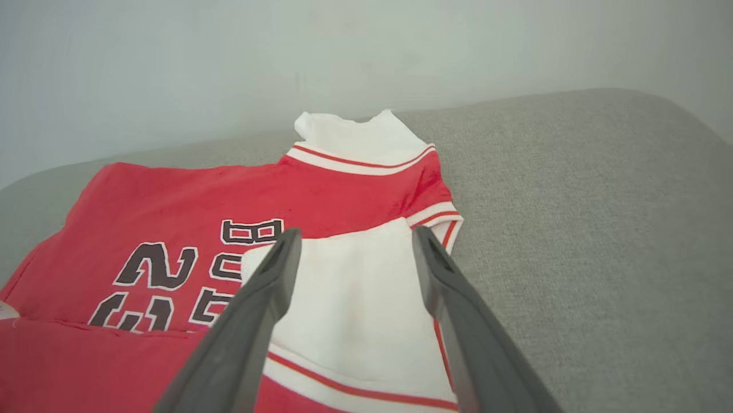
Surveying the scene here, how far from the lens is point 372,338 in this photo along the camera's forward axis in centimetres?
17.0

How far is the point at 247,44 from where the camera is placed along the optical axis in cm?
41.6

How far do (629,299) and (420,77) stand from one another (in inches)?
15.63

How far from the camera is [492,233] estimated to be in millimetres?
206

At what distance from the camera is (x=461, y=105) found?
1.524 feet

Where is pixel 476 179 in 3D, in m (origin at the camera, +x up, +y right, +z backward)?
(0.041, 0.095, -0.241)

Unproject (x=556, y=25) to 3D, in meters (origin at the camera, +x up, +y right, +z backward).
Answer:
(0.276, 0.259, -0.369)

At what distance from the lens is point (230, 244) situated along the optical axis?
238 millimetres

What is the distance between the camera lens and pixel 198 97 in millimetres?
485

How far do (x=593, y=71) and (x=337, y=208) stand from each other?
1.508 feet

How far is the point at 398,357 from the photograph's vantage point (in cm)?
16.0

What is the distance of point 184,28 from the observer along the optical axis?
403mm

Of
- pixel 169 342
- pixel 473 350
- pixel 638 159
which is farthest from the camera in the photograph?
pixel 638 159

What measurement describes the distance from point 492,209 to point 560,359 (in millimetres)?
111

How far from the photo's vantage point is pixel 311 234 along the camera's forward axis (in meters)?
0.229

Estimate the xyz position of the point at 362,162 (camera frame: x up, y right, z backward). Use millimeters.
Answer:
(63, -4, -268)

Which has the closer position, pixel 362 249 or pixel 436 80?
pixel 362 249

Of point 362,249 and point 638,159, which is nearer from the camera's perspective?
point 362,249

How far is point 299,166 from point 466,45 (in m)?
0.315

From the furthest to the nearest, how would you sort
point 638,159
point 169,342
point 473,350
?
1. point 638,159
2. point 169,342
3. point 473,350

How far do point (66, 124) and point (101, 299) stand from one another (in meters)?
0.568

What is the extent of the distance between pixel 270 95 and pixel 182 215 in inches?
11.60

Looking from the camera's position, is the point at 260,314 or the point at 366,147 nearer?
the point at 260,314
